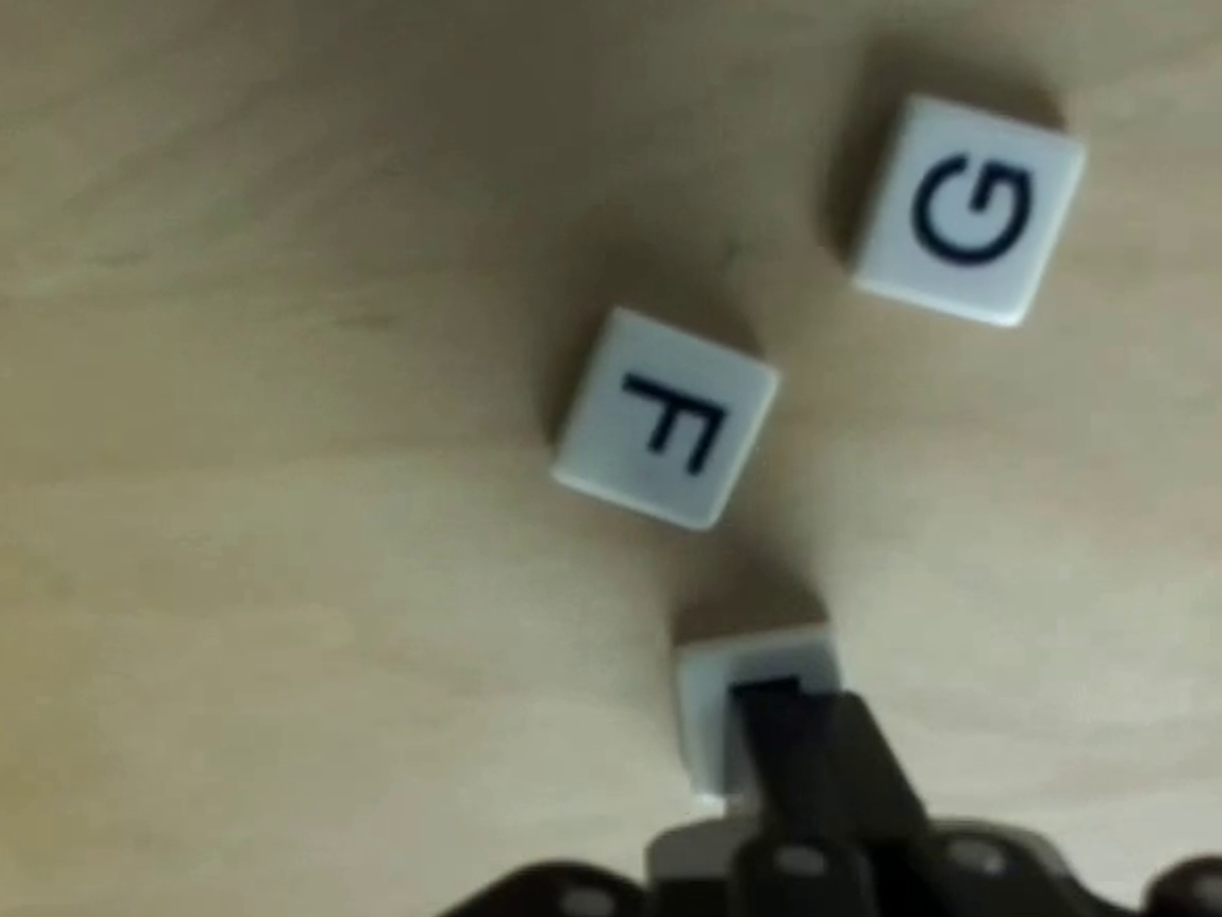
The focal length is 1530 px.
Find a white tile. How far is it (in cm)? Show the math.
Pixel: (982, 172)
Opposite edges: (938, 310), (999, 117)
Span in pixels = sqrt((999 - 938)^2 + (310 - 117)^2) = 202 px
True span ≈ 1.9 cm
Depth = focal length * true span / span in pixels = 1530 * 1.9 / 202 = 14.4 cm
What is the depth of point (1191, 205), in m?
0.15
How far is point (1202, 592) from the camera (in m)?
0.17
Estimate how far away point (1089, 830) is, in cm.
18.2
